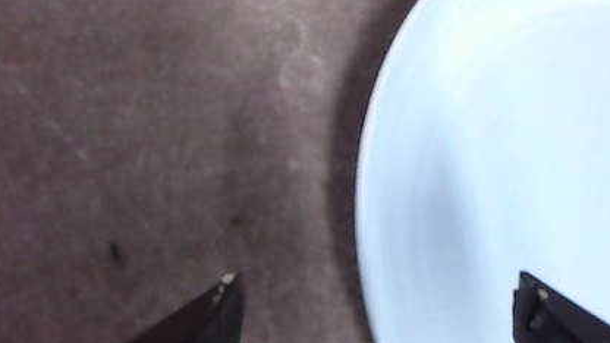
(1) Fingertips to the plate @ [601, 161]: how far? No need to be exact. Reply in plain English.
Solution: The separation between the fingertips and the plate @ [601, 161] measures 11 centimeters.
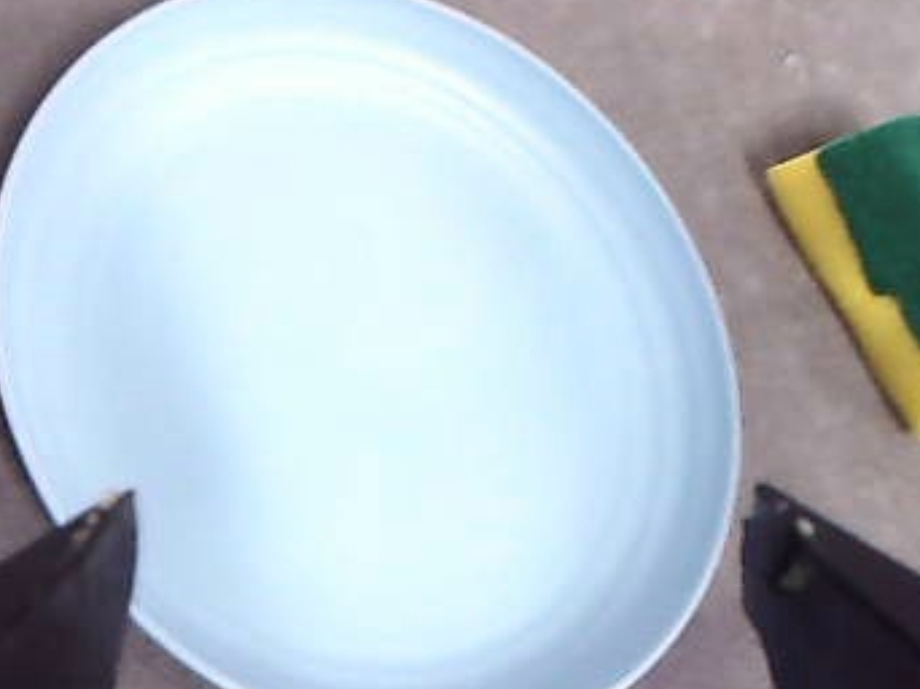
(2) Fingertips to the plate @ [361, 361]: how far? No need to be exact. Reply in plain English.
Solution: The separation between the fingertips and the plate @ [361, 361] measures 19 centimeters.
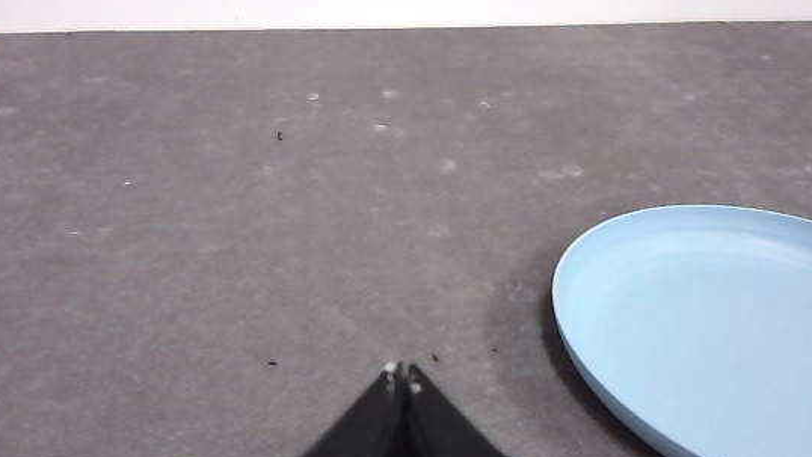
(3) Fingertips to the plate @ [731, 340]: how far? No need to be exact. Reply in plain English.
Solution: The separation between the fingertips and the plate @ [731, 340] measures 24 centimeters.
